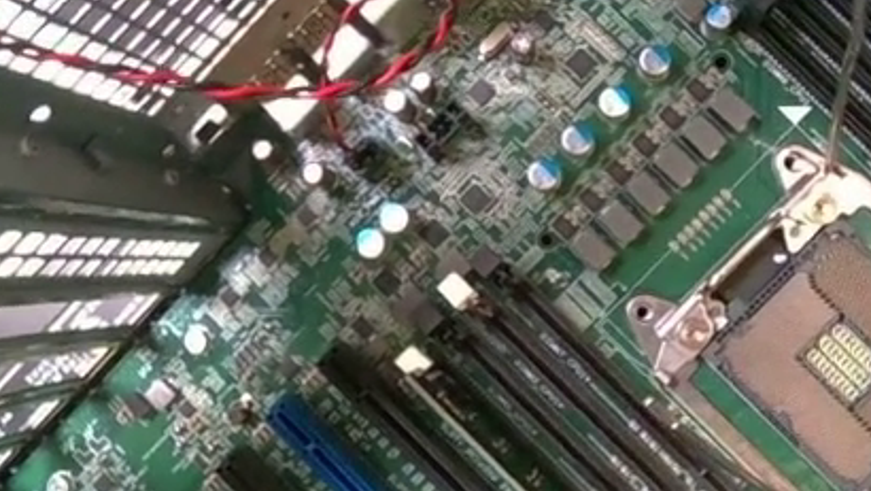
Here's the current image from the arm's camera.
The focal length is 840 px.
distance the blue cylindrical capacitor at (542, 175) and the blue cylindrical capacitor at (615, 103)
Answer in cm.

2.6

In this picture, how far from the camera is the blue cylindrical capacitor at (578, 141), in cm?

21.8

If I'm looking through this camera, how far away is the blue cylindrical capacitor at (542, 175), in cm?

21.9

